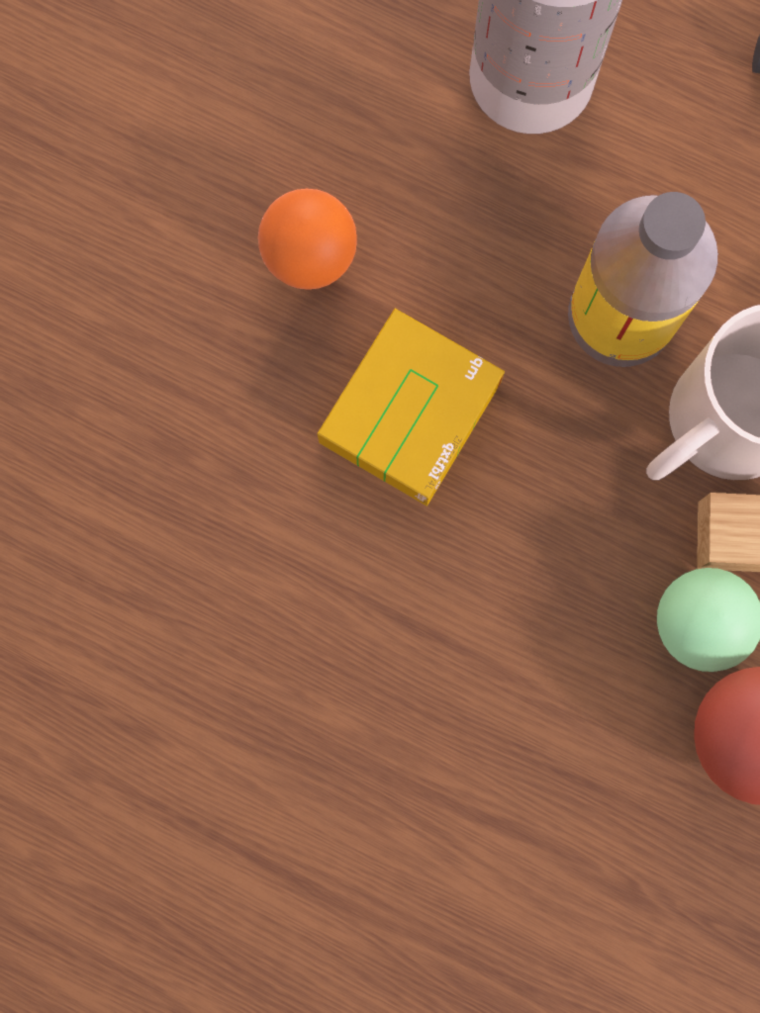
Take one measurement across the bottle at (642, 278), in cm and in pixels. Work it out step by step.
True size ≈ 6.1 cm
Endpoints: (593, 245), (691, 310)
Apparent size = √((691 - 593)² + (310 - 245)²) = 118 px
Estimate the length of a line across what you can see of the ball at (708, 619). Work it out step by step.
True size ≈ 5.5 cm
Endpoints: (708, 568), (708, 671)
Apparent size = 671 - 568 = 103 px
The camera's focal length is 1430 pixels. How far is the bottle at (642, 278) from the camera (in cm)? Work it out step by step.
Distance = focal length × true size / apparent size = 1430 × 6.1 / 118 = 73.9 cm
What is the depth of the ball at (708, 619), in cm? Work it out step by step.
Distance = focal length × true size / apparent size = 1430 × 5.5 / 103 = 76.4 cm
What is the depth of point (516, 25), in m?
0.745
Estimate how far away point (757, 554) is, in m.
0.788
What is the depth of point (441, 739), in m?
0.803
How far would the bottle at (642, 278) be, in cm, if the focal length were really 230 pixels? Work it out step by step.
Distance = focal length × true size / apparent size = 230 × 6.1 / 118 = 11.9 cm
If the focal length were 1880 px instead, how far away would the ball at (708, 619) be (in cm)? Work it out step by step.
Distance = focal length × true size / apparent size = 1880 × 5.5 / 103 = 100.4 cm
